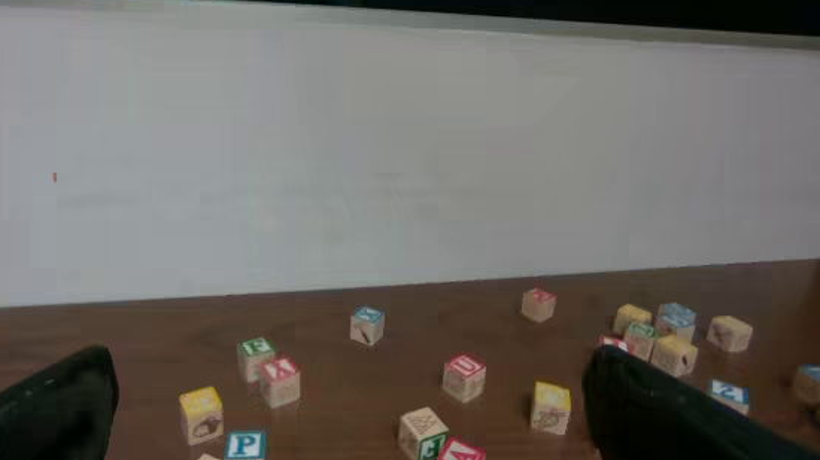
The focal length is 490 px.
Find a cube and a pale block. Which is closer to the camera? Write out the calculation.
Cube: pixel (464, 371), depth ≈ 47.3 cm
Pale block: pixel (728, 335), depth ≈ 57.5 cm
Compare the depths: 47.3 < 57.5
Closer: cube
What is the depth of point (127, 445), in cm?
40.4
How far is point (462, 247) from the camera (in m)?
0.715
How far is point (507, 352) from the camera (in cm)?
55.9
